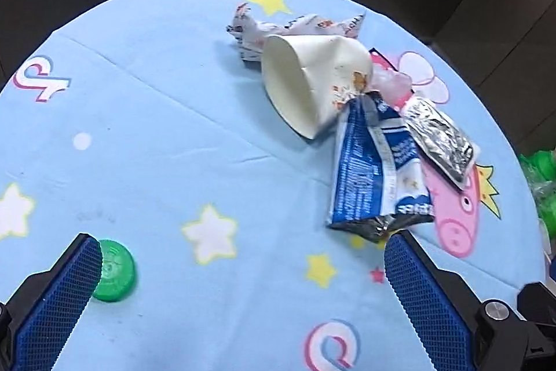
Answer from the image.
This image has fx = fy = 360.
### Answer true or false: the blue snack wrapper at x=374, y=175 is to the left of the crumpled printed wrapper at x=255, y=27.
false

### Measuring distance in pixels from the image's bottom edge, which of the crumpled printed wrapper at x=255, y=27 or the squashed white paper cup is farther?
the crumpled printed wrapper

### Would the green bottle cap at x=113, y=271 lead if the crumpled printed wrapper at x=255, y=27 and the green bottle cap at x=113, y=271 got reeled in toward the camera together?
yes

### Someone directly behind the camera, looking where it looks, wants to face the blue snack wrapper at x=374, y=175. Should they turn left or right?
right

